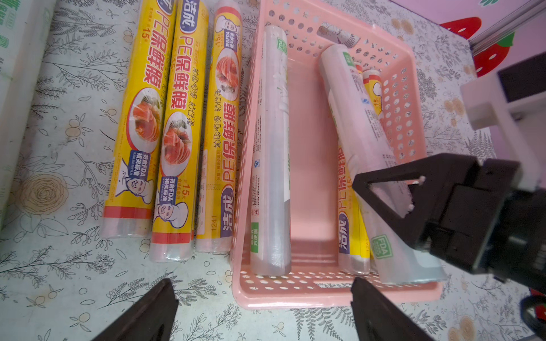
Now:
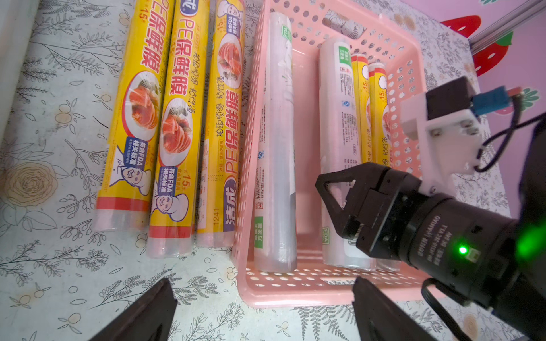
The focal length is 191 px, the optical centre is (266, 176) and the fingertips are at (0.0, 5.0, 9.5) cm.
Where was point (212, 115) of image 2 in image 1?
[210, 126]
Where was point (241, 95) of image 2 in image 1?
[238, 106]
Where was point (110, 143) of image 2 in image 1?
[116, 156]
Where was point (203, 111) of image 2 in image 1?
[202, 122]
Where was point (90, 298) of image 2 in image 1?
[98, 298]
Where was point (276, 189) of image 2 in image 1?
[271, 197]
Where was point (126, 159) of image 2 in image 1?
[130, 171]
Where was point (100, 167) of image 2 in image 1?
[107, 177]
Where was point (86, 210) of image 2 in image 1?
[94, 218]
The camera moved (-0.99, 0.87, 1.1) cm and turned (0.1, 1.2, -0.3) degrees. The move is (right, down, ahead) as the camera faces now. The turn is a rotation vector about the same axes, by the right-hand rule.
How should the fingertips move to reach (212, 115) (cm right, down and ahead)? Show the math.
Match in image 1: (210, 126)
Lens distortion: small
Without the rotation = (210, 126) rotated by (-0.1, -1.2, 0.3) degrees = (206, 126)
Shift in y = 126 - 115 = 11 px
Pixels from centre = 126 - 176 = -50 px
Depth = (focal length * move down - pixels from centre * move ahead) / shift = (191 * 0.87 - (-50) * 1.1) / 11 = (166.17 - (-55)) / 11 = 221.17 / 11 = 20.1 cm
Right of the camera: about -5.8 cm
Down from the camera: about -6.0 cm
Offset = (right, down, depth) - fingertips = (-5.8, -6.0, 20.1) - (0.0, 5.0, 9.5) = (-5.8, -11.0, 10.6) cm
Between the fingers? no
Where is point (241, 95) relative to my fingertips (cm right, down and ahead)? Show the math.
Match in image 1: (238, 106)
Lens distortion: small, but non-square pixels can throw off triangulation
Estimated depth: about 23.2 cm
Right of the camera: about -3.1 cm
Down from the camera: about -9.2 cm
Offset = (right, down, depth) - fingertips = (-3.1, -9.2, 23.2) - (0.0, 5.0, 9.5) = (-3.1, -14.2, 13.7) cm
Between the fingers? no
